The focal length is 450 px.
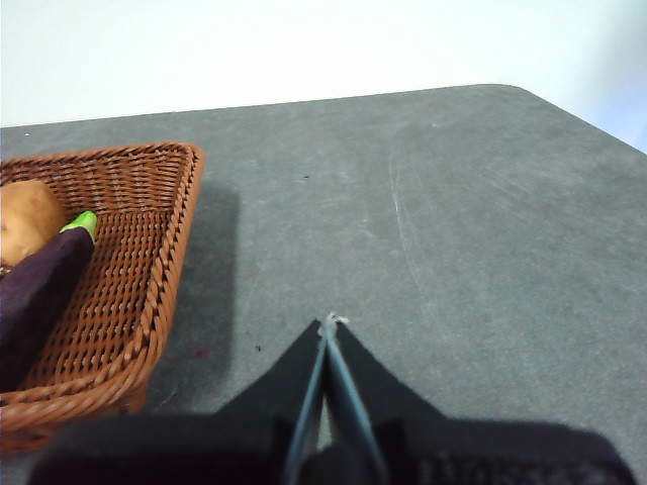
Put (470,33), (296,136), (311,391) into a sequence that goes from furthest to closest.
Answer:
(470,33), (296,136), (311,391)

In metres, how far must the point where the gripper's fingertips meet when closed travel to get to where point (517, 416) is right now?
0.16

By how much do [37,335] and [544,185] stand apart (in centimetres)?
44.3

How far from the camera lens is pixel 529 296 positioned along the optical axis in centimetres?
32.1

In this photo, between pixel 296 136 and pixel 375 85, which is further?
pixel 375 85

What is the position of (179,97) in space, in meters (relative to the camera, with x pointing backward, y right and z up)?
(-0.693, -0.230, 0.218)

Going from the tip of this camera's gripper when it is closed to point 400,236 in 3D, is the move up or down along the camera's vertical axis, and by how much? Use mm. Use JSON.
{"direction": "up", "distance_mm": 29}

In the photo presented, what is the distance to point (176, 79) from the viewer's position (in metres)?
0.68

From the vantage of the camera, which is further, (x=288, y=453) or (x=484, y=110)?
(x=484, y=110)

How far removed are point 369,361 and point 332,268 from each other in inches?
10.10

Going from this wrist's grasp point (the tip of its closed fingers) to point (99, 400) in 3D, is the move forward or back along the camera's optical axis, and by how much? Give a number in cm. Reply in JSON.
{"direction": "forward", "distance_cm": 3.7}

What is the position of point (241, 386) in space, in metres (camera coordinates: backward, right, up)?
(-0.265, -0.052, -0.085)

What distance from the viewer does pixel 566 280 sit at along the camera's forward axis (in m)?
0.33

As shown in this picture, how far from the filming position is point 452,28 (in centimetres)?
70.0

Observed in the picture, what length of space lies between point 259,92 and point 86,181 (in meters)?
0.37

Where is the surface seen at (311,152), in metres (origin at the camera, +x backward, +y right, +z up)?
(-0.553, -0.024, 0.108)

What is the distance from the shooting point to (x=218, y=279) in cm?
35.0

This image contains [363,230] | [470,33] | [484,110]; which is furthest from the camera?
[470,33]

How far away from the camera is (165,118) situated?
0.68 m

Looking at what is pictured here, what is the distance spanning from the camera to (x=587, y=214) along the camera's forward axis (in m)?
0.41

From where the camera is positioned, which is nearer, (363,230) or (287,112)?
(363,230)

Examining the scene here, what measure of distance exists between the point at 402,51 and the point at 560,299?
0.52 meters

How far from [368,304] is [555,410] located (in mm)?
129

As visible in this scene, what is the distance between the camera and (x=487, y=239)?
0.38 metres

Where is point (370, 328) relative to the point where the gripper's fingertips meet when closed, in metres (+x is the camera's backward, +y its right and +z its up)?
(-0.167, 0.026, -0.032)

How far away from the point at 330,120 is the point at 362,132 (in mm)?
71

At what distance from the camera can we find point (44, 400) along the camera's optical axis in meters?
0.17
